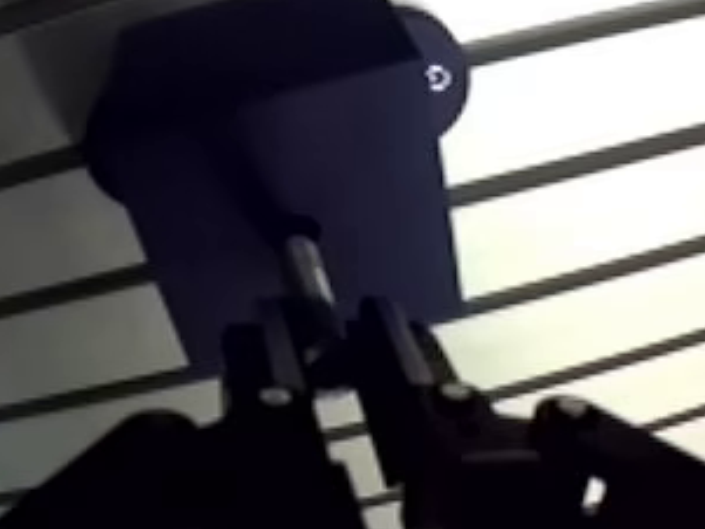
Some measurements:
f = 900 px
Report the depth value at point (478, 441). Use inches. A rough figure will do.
5in.
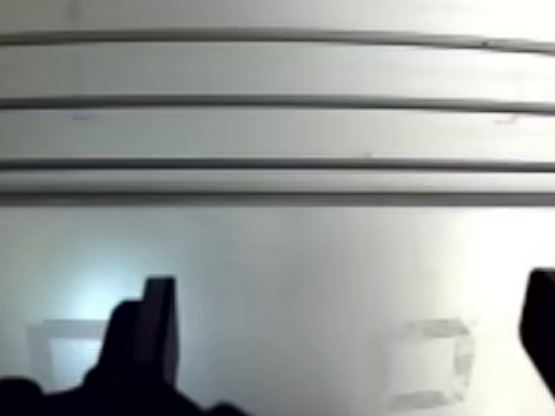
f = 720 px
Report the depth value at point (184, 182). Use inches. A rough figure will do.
22in.
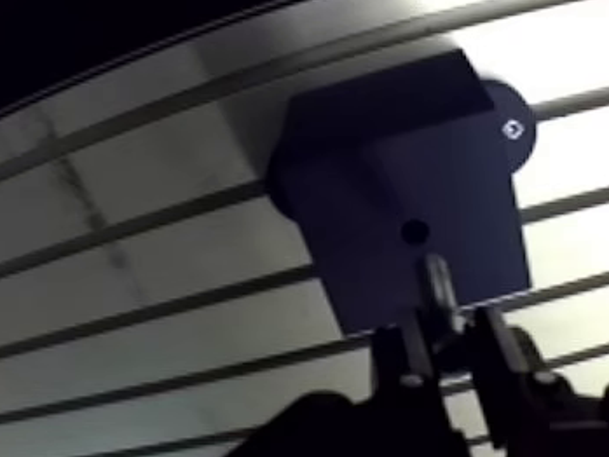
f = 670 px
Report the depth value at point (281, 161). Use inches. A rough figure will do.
9in.
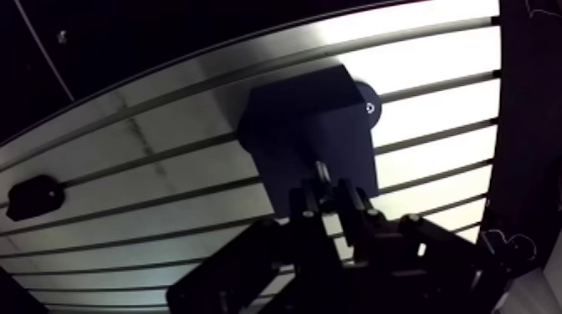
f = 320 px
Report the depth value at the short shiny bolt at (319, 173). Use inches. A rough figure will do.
7in.
